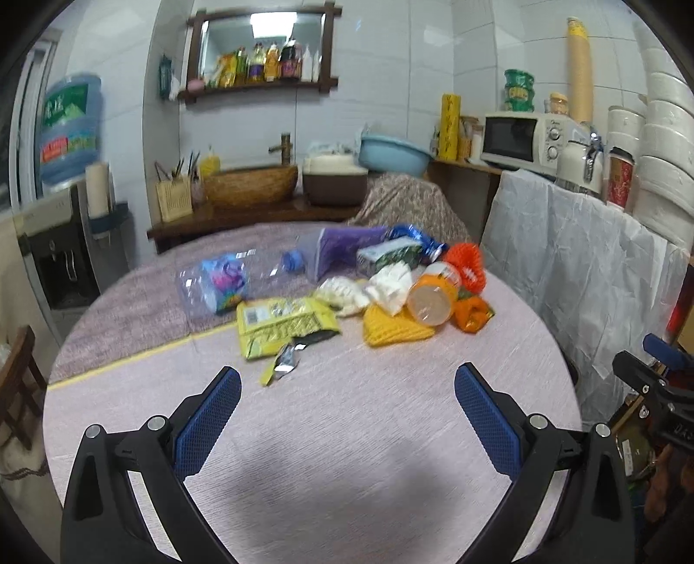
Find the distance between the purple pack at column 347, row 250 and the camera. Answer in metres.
Estimated at 0.432 metres.
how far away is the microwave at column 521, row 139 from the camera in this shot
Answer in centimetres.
Looks like 74.9 centimetres.
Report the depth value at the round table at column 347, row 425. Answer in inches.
Maybe 8.2 inches.
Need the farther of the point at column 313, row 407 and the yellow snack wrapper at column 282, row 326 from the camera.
the yellow snack wrapper at column 282, row 326
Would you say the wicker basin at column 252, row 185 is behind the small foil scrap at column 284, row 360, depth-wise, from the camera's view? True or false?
true
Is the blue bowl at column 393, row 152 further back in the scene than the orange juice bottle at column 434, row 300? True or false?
true
